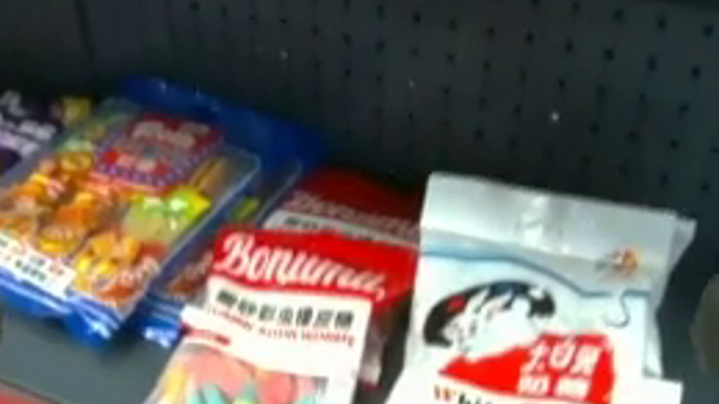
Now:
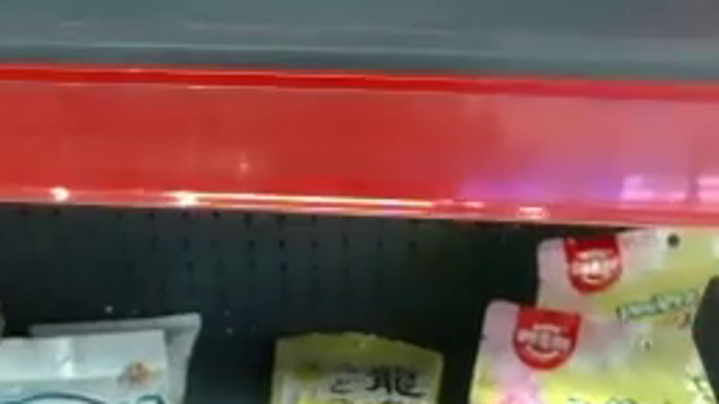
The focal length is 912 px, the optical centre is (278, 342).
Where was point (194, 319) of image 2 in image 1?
[688, 225]
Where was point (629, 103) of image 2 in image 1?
out of view
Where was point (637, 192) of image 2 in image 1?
out of view
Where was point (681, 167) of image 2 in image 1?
out of view
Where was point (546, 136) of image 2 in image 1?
out of view
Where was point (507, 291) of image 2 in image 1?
out of view
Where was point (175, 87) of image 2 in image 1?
out of view
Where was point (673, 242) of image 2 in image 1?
out of view
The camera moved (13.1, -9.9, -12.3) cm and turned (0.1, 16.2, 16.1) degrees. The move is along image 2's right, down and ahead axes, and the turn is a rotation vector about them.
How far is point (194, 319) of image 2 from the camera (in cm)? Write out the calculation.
Same point in image 1: (688, 225)
Lens distortion: small
With the camera's turn undone = (688, 225) rotated by (-0.1, -16.2, -16.1) degrees = (366, 169)
Disparity in x = 366 − 194 = 172 px
Pixels from centre = 366 − 278 = 88 px
Depth = (focal length × move right − pixels from centre × move ahead) / disparity = (912 × 13.1 − 88 × (-12.3)) / 172 = (11947.2 − (-1082.4)) / 172 = 13029.6 / 172 = 75.8 cm
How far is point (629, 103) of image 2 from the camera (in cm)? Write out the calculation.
Same point in image 1: out of view, so can't triangulate
Depth by eye ≈ 25.4 cm
